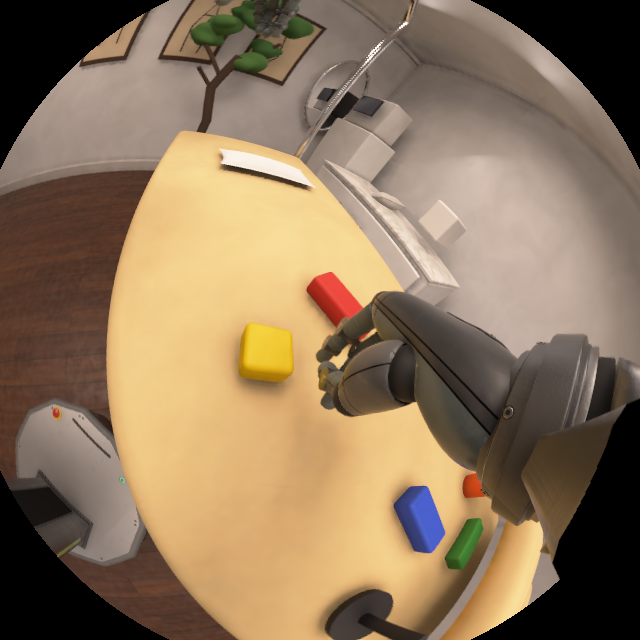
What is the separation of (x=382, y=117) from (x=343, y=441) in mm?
2294

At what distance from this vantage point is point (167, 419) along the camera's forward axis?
6.36 inches

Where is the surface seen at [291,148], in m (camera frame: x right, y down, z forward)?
(-0.350, -2.109, 2.011)

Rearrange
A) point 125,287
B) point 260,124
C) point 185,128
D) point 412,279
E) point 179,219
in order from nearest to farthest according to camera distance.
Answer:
point 125,287, point 179,219, point 412,279, point 185,128, point 260,124

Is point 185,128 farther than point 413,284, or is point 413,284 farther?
point 185,128

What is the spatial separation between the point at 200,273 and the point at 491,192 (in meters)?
2.029

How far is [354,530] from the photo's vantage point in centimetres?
17.8

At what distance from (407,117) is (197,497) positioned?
254.2cm

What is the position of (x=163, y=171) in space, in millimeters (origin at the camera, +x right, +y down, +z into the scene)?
(-405, -384, 349)

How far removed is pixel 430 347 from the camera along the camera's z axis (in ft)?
0.237

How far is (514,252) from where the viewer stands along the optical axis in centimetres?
107.8

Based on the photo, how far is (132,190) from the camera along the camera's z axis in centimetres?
112.4

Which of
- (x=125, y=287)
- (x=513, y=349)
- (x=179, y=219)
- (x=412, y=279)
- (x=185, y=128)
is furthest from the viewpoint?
(x=185, y=128)

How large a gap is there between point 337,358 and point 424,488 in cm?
25.6

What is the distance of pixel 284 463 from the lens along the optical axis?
0.200 m

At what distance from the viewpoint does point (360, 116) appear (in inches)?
55.86

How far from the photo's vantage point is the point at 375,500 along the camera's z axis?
217 mm

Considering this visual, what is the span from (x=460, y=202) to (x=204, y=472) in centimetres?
212.8

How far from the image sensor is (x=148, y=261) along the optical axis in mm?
233

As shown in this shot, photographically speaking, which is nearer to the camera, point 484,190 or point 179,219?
point 179,219

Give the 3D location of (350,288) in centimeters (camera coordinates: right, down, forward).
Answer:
(6.6, -6.8, 45.5)

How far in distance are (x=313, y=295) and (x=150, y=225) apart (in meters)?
0.324
